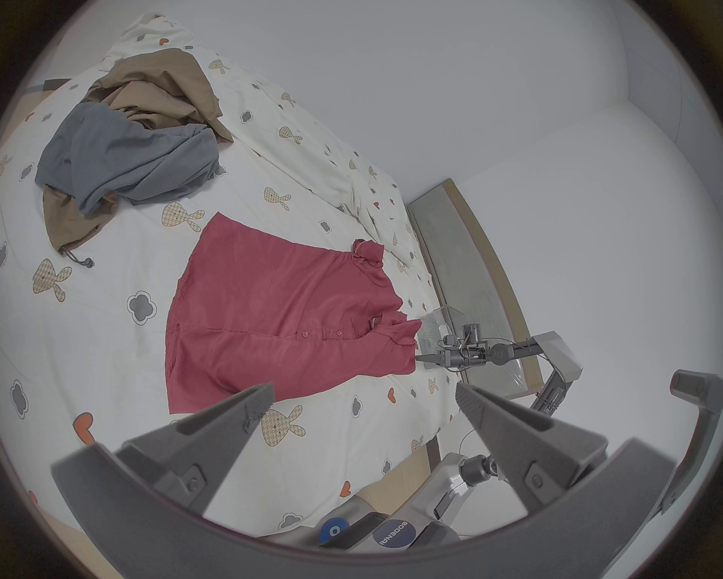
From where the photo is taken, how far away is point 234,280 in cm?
31.0

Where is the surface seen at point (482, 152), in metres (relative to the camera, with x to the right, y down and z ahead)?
(0.889, -1.003, 1.097)

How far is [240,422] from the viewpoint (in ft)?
0.198

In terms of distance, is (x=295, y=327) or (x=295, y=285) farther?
(x=295, y=285)

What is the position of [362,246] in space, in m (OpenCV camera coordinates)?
(0.003, -0.135, 0.601)

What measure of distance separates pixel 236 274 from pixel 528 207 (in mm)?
1635

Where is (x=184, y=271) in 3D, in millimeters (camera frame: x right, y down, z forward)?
(-283, -30, 245)

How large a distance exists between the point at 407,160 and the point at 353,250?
0.936 metres

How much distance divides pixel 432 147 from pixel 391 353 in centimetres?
127.4

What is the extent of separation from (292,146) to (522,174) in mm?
1571

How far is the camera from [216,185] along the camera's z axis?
1.116 ft

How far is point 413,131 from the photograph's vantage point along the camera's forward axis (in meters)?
0.926

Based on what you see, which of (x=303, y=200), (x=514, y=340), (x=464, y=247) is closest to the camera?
(x=303, y=200)

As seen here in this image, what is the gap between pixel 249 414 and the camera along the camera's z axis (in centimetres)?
6.7

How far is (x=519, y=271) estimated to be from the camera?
3.294ft

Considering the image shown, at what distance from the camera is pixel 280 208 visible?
1.544 feet

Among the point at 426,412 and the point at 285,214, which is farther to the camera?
the point at 426,412

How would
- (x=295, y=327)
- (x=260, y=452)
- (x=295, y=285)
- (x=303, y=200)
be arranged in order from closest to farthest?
(x=260, y=452), (x=295, y=327), (x=295, y=285), (x=303, y=200)

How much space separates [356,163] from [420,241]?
0.754m

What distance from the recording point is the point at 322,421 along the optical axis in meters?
0.326

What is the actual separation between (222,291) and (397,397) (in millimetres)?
512

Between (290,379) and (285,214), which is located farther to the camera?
(285,214)

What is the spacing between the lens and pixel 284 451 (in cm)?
25.0
